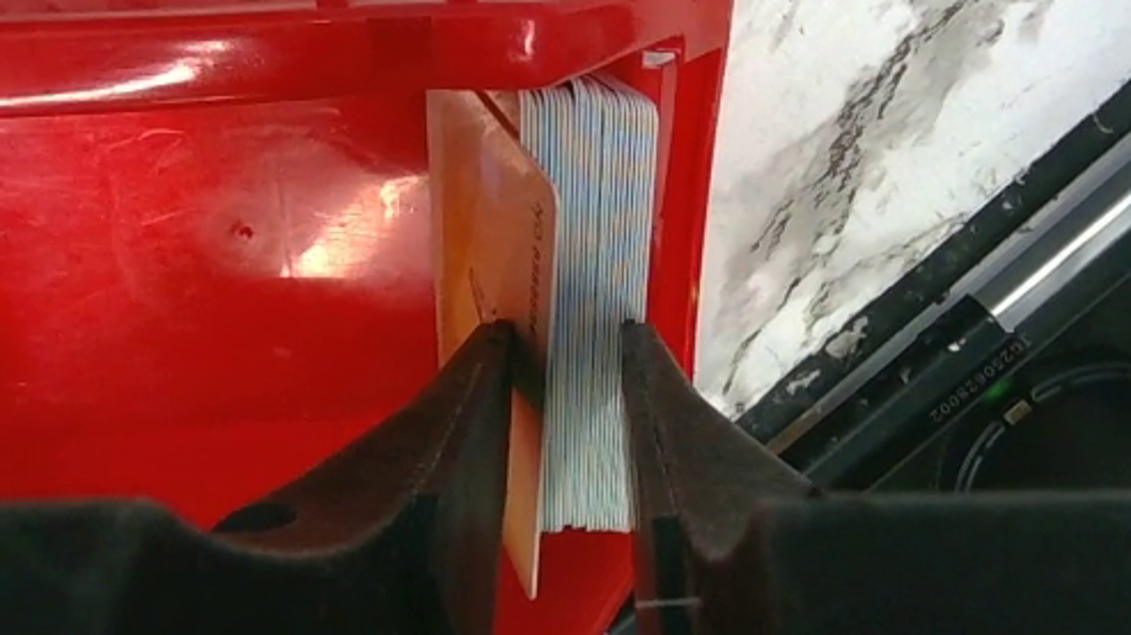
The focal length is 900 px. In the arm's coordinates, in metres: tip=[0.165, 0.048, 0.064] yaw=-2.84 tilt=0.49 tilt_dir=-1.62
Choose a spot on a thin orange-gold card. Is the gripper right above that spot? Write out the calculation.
Thin orange-gold card: pixel (492, 189)
Where the gripper would land: (572, 346)
Offset right in the picture ≈ -0.011 m
Offset up in the picture ≈ 0.024 m
Picture right, in the arm's axes = (cos(yaw), sin(yaw)) = (cos(-2.84), sin(-2.84)) = (-0.955, -0.297)
Picture up, in the arm's axes = (-sin(yaw), cos(yaw)) = (0.297, -0.955)
Move = offset right × picture right + offset up × picture up = -0.011 × (-0.955, -0.297) + 0.024 × (0.297, -0.955) = (0.018, -0.020) m
New position = tip + move = (0.165, 0.048) + (0.018, -0.020) = (0.183, 0.028) m
Distance to move = √(0.018² + (-0.020)²) = 0.027 m
Lined up (within 0.02 m)? 0.027 ≥ 0.02, so no
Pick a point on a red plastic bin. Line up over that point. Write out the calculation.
Red plastic bin: pixel (150, 221)
Where the gripper would land: (572, 346)
Offset right in the picture ≈ -0.078 m
Offset up in the picture ≈ 0.010 m
Picture right, in the arm's axes = (cos(yaw), sin(yaw)) = (cos(-2.84), sin(-2.84)) = (-0.955, -0.297)
Picture up, in the arm's axes = (-sin(yaw), cos(yaw)) = (0.297, -0.955)
Move = offset right × picture right + offset up × picture up = -0.078 × (-0.955, -0.297) + 0.010 × (0.297, -0.955) = (0.077, 0.014) m
New position = tip + move = (0.165, 0.048) + (0.077, 0.014) = (0.242, 0.062) m
Distance to move = √(0.077² + 0.014²) = 0.078 m
Already lined up (within 0.02 m)? 0.078 ≥ 0.02, so no
